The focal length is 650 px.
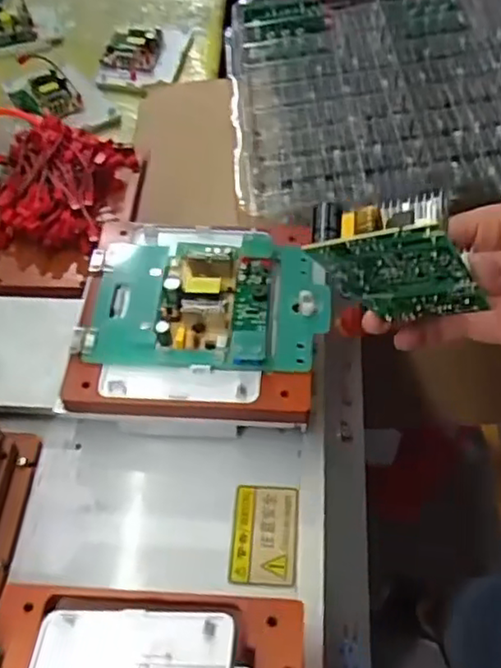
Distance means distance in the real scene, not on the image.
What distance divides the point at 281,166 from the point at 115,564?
0.438 metres

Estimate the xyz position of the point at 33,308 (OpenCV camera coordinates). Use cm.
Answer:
(-20.6, -2.4, 62.0)

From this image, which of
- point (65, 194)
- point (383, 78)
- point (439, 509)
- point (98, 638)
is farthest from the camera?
point (439, 509)

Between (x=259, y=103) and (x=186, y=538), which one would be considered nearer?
(x=186, y=538)

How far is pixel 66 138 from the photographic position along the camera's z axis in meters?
0.722

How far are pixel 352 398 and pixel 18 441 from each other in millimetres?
300

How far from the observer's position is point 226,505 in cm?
52.4

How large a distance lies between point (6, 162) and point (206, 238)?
0.282 metres

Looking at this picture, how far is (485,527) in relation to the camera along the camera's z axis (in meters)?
1.356

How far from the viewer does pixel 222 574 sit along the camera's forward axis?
49.0cm

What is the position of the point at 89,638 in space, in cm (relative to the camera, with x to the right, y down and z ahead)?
(-10.1, 19.1, 39.7)

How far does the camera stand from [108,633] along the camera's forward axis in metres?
0.396

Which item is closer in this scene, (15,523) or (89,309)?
(15,523)

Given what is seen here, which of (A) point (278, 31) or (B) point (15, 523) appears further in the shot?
(A) point (278, 31)

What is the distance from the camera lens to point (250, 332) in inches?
20.55

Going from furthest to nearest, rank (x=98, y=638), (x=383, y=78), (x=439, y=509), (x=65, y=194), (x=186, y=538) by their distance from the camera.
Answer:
(x=439, y=509) > (x=383, y=78) > (x=65, y=194) > (x=186, y=538) > (x=98, y=638)

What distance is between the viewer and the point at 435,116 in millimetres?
733

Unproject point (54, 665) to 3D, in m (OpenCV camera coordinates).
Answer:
(-0.121, 0.205, 0.390)

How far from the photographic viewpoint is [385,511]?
145.0cm

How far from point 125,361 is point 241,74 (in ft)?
1.456

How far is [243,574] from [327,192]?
397mm

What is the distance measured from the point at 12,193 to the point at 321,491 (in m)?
0.452

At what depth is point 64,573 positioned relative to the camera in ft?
1.623
